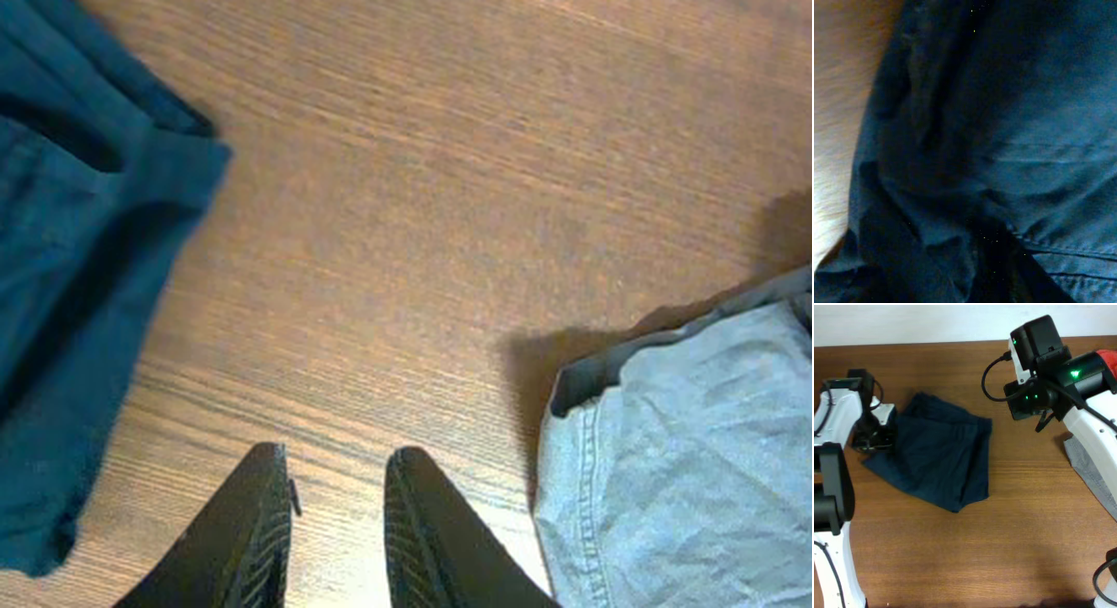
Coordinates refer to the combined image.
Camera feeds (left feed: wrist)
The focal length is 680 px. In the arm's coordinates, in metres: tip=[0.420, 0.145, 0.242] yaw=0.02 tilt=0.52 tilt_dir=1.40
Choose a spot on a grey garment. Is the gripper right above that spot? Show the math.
Grey garment: pixel (757, 443)
Going straight down, the gripper lands at: (283, 340)
Error right in the picture ≈ 0.253 m
Error up in the picture ≈ -0.054 m
Picture right, in the arm's axes = (cos(yaw), sin(yaw)) = (cos(0.02), sin(0.02)) = (1.000, 0.020)
Picture up, in the arm's axes = (-sin(yaw), cos(yaw)) = (-0.020, 1.000)
Move = error right · picture right + error up · picture up = 0.253 · (1.000, 0.020) + (-0.054) · (-0.020, 1.000) = (0.254, -0.049) m
Target = tip + move = (0.420, 0.145) + (0.254, -0.049) = (0.674, 0.096) m
Distance to move = √(0.254² + (-0.049)²) = 0.259 m
Lined up (within 0.02 m)? 0.259 ≥ 0.02, so no
